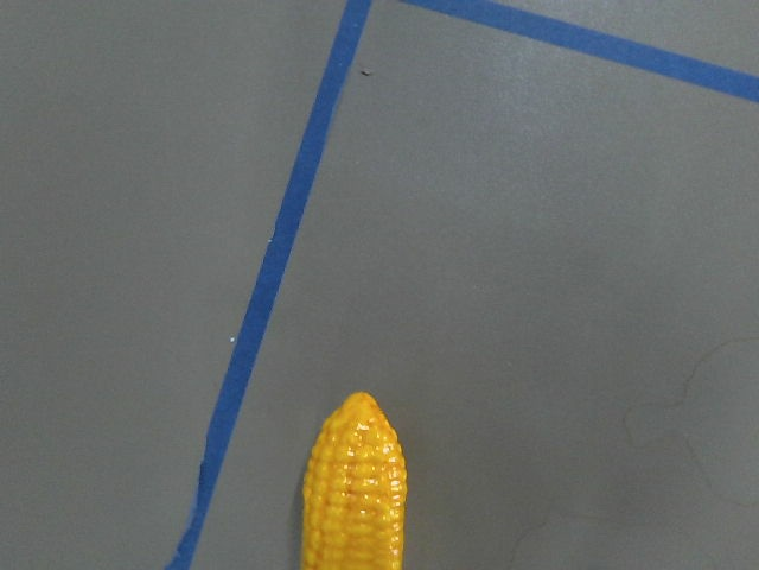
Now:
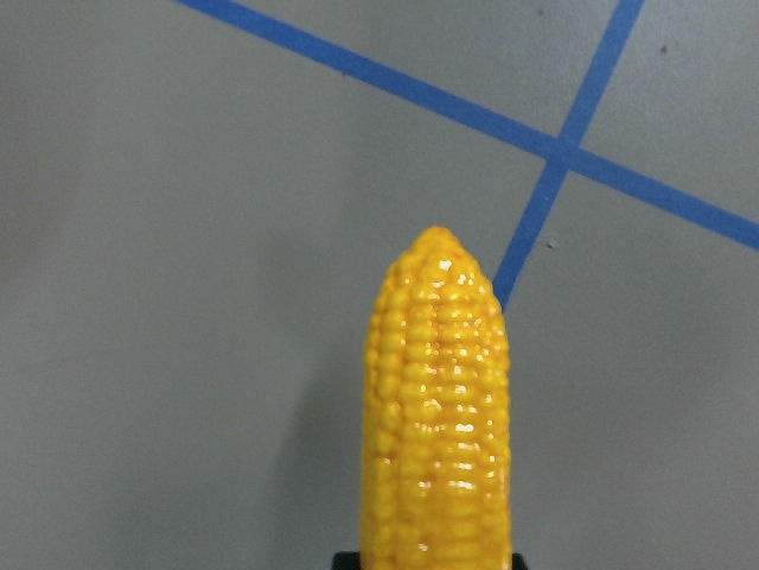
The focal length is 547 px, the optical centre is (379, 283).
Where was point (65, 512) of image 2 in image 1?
out of view
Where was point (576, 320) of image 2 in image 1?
[402, 145]
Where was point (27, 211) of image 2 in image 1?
out of view
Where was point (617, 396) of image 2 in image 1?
[454, 220]
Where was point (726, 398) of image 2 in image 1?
[566, 207]
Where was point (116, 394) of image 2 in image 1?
out of view
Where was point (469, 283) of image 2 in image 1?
moved
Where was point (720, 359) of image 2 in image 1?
[554, 166]
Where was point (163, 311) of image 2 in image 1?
out of view
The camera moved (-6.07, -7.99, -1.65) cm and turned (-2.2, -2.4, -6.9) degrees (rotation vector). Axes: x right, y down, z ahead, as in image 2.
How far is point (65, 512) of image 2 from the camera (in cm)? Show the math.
In image 1: out of view, so can't triangulate
Estimated depth ≈ 26.2 cm
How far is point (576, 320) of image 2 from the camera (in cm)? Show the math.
In image 1: (402, 145)
Lens distortion: small
Corrected for the turn = (402, 145) rotated by (2.2, 2.4, 6.9) degrees = (443, 127)
Shift in y = 127 − 320 = -193 px
Pixels from centre = 127 − 283 = -156 px
Depth = (focal length × move down − pixels from centre × move ahead) / shift = (547 × (-7.99) − (-156) × (-1.65)) / (-193) = (-4370.53 − 257.4) / (-193) = -4627.93 / (-193) = 24.0 cm
